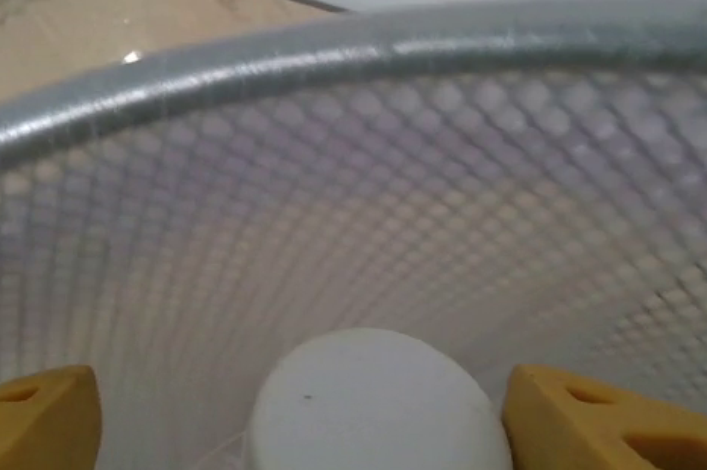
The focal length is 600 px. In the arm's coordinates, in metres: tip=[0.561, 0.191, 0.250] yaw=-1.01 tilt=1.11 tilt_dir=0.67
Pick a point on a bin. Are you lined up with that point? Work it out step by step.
Bin: at (273, 62)
Going straight down, the gripper lands at: (302, 393)
Gap right in the image ≈ 0.008 m (measured in the arm's xy plane; from this camera angle, the point appears left of the landing spot)
Gap up in the image ≈ 0.017 m
Image right, in the arm's axes = (cos(yaw), sin(yaw)) = (cos(-1.01), sin(-1.01)) = (0.532, -0.847)
Image up, in the arm's axes = (-sin(yaw), cos(yaw)) = (0.847, 0.532)
Move = gap right * image right + gap up * image up = 0.008 * (0.532, -0.847) + 0.017 * (0.847, 0.532) = (0.019, 0.002) m
Target = tip + move = (0.561, 0.191) + (0.019, 0.002) = (0.580, 0.193) m
Length of the move = sqrt(0.019^2 + 0.002^2) = 0.019 m
Lined up (within 0.02 m)? 0.019 < 0.02, so yes
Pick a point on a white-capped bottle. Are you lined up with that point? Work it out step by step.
White-capped bottle: at (370, 432)
Going straight down, the gripper lands at: (302, 393)
Gap right in the image ≈ 0.010 m
Gap up in the image ≈ -0.008 m
Image right, in the arm's axes = (cos(yaw), sin(yaw)) = (cos(-1.01), sin(-1.01)) = (0.532, -0.847)
Image up, in the arm's axes = (-sin(yaw), cos(yaw)) = (0.847, 0.532)
Move = gap right * image right + gap up * image up = 0.010 * (0.532, -0.847) + (-0.008) * (0.847, 0.532) = (-0.001, -0.013) m
Target = tip + move = (0.561, 0.191) + (-0.001, -0.013) = (0.560, 0.178) m
Length of the move = sqrt((-0.001)^2 + (-0.013)^2) = 0.013 m
Lined up (within 0.02 m)? 0.013 < 0.02, so yes
